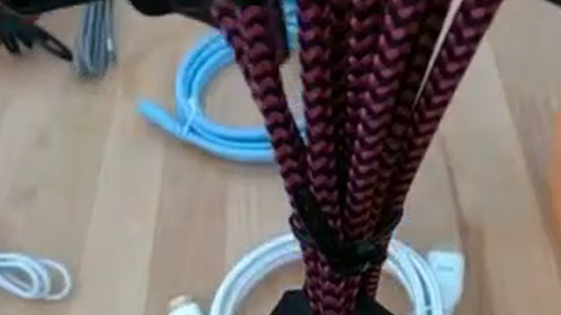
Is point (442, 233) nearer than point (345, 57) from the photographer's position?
No

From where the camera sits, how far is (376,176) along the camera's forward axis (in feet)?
0.26

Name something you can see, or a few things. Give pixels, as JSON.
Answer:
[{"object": "tie", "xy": [330, 248]}]

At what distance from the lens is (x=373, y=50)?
2.91 inches

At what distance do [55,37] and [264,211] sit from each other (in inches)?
10.93

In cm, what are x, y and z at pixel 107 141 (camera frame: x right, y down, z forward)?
(-12.8, -1.1, 43.8)

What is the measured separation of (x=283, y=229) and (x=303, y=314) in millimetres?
275

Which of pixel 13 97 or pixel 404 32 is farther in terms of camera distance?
pixel 13 97

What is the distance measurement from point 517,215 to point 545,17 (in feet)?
0.58

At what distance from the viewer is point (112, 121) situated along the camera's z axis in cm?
45.2

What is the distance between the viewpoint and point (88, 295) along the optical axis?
0.36m

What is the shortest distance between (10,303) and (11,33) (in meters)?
0.25

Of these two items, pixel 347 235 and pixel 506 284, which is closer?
pixel 347 235

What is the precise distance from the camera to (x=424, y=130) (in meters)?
0.08

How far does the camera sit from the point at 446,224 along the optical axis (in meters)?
0.35

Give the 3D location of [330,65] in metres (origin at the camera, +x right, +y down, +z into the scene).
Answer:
(0.006, -0.012, 0.077)

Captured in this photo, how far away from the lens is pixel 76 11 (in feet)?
1.79

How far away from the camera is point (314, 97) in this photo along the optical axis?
3.04 inches
